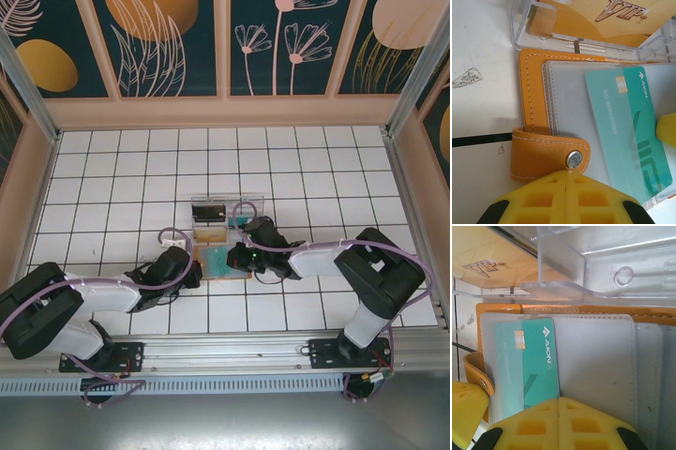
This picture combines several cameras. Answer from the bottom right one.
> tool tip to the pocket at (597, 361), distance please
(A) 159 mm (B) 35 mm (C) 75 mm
(B)
